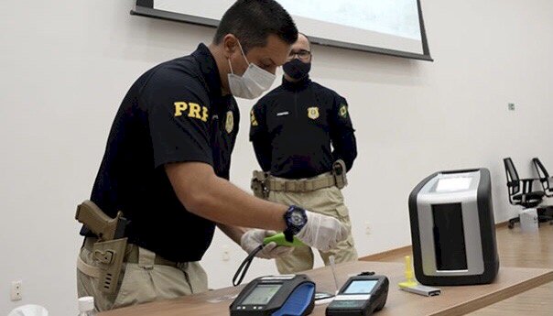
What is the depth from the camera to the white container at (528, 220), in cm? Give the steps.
Edges: (530, 208), (530, 232)
Real size parallel to the image plane ≈ 27.4 cm
Apparent size = 232 − 208 = 24 px
Focal length ≈ 570 px
Distance from the camera = focal length × real size / apparent size = 570 × 27.4 / 24 = 650.8 cm
